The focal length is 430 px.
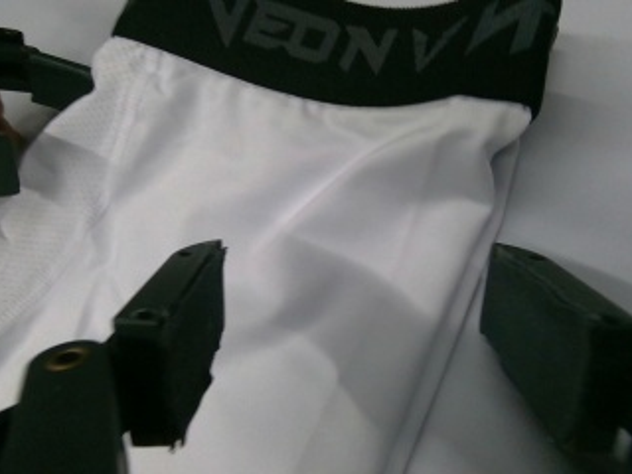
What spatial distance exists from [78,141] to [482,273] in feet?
0.500

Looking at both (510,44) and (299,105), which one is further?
(299,105)

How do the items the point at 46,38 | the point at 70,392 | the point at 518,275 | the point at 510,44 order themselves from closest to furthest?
the point at 70,392 < the point at 518,275 < the point at 510,44 < the point at 46,38

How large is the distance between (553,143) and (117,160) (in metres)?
0.148

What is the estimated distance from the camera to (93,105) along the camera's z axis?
15.7 cm

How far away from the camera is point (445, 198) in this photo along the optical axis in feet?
0.386

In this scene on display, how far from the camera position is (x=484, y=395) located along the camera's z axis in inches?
3.93

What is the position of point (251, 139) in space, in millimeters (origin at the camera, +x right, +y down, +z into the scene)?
(-21, -32, 142)

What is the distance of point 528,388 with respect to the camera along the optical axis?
0.252 feet

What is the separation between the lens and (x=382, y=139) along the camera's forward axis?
0.119 m

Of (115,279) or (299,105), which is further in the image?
(115,279)

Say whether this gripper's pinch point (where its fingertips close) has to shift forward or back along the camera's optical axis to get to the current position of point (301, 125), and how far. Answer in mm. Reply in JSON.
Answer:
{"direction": "forward", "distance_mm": 21}

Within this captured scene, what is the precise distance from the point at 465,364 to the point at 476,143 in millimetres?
53

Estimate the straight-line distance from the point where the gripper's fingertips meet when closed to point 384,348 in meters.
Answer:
0.025

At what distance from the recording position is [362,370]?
0.370ft

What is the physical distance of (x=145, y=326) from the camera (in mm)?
63

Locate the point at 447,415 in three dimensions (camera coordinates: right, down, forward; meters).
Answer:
(0.031, 0.042, 0.101)

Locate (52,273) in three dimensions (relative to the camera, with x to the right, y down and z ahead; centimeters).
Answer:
(-10.8, 1.5, 17.4)

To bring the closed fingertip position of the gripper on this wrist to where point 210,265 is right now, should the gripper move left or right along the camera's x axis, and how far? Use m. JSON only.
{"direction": "left", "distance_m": 0.029}

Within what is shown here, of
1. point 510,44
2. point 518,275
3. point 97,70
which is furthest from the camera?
point 97,70

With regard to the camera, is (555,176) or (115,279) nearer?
(555,176)

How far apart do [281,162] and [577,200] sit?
3.30 inches

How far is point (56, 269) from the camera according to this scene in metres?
0.174

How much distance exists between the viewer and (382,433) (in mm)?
104

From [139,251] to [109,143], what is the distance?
4.2 cm

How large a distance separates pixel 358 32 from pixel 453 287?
8.2cm

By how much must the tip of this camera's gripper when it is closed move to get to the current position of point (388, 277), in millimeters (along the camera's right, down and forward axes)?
(12, 5, 7)
